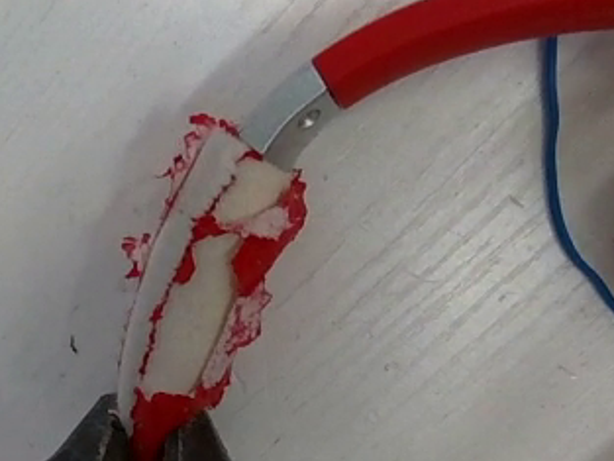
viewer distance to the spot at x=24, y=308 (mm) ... 139
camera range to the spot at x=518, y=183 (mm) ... 141
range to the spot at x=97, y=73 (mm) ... 133
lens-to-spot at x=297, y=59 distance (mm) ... 135
